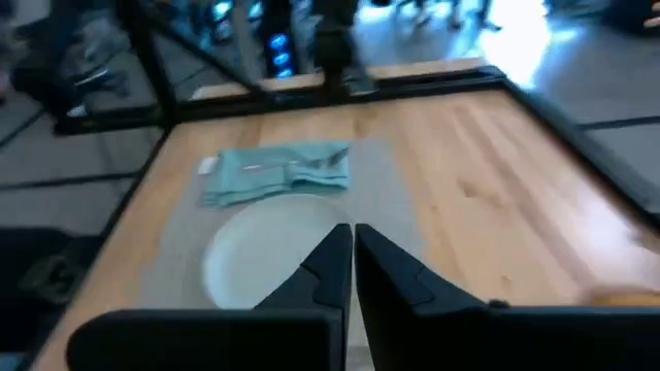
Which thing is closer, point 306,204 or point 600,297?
point 600,297

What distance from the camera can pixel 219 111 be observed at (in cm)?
76.4

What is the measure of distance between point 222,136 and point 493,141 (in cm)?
54.7

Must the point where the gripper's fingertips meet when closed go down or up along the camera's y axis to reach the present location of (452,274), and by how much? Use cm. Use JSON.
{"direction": "down", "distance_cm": 8.9}

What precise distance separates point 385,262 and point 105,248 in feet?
1.77

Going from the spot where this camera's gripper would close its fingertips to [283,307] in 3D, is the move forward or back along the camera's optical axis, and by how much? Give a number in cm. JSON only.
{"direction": "back", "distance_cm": 5.2}

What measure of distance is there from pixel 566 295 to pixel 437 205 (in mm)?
194

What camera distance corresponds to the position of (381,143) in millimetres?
650

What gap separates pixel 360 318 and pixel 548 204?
13.13 inches

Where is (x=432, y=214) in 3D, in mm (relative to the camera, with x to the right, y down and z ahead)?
(151, 41, 492)

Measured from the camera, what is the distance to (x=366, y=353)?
0.34m

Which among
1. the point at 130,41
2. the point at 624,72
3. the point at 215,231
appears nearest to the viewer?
the point at 215,231

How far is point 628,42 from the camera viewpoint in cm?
258.0

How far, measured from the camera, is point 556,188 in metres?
0.51

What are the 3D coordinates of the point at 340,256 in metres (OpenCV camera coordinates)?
(0.003, 0.016, 0.080)

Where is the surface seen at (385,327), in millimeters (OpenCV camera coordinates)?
(11, 29, 69)

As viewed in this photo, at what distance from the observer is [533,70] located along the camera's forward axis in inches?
92.80

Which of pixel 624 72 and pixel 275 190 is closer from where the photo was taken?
pixel 275 190

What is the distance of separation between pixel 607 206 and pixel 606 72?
2435mm

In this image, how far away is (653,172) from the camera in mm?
1474

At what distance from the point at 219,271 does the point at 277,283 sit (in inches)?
3.21

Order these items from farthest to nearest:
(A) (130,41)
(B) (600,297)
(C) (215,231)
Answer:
(A) (130,41), (C) (215,231), (B) (600,297)

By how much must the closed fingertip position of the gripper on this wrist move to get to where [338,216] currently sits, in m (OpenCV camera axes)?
(0.002, 0.025, 0.371)

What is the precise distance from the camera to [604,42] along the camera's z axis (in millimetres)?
2627

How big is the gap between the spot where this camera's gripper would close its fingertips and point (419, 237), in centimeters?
37.0

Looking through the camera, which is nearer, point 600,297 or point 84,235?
point 600,297

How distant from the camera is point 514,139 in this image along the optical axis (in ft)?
2.03
